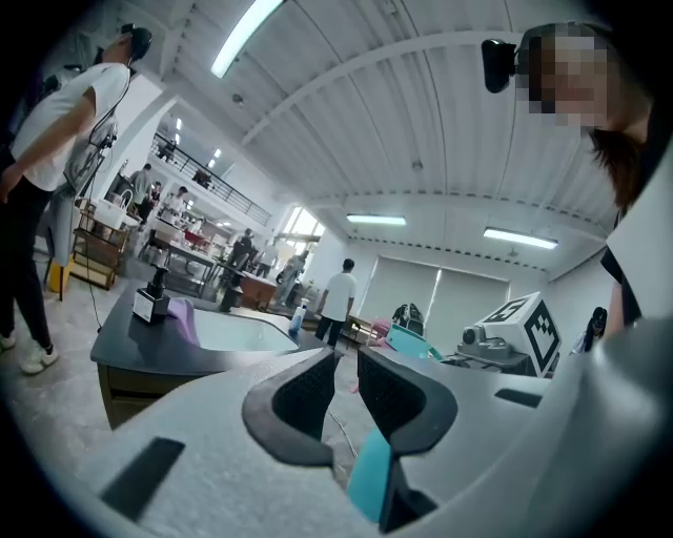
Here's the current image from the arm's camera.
> From the camera, how far is the spot at (x=368, y=260)?
I'd say 4.61 metres.
> The spot at (x=358, y=244) — depth?
It's about 4.88 metres away.
> How much farther away does the spot at (x=346, y=241) sit than the spot at (x=258, y=335)?
That's about 4.25 metres.
> Distance between the spot at (x=388, y=303) and the spot at (x=368, y=260) please
Looks like 1.36 metres.
> Does the spot at (x=388, y=303) lie beyond 6 metres of the camera? Write 1 for yes and 0 for no.
0
> Distance of the spot at (x=421, y=172) from the lens?
It's roughly 1.84 metres from the lens.
> Estimate depth: the spot at (x=290, y=171).
The depth is 2.80 metres.
> Distance between the spot at (x=346, y=241) and the spot at (x=258, y=335) please
Around 4.45 metres, point to point.
